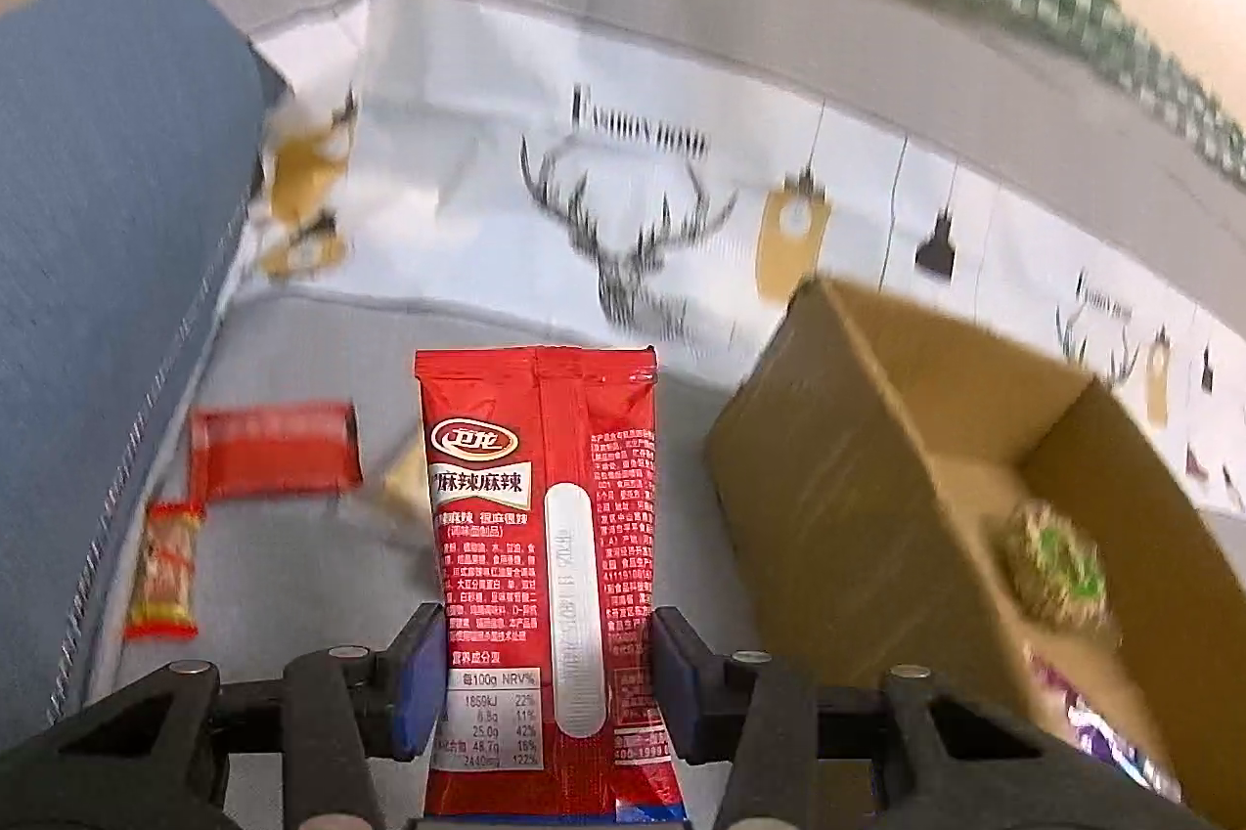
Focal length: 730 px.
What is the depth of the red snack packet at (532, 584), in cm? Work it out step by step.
Actual size ≈ 3.8 cm
Edges: (441, 586), (652, 582)
Size in the image = sqrt((652 - 441)^2 + (586 - 582)^2) = 211 px
Distance = focal length * actual size / size in the image = 730 * 3.8 / 211 = 13.1 cm
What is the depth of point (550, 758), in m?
0.126
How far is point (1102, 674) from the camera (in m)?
0.352
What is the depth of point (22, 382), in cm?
16.0
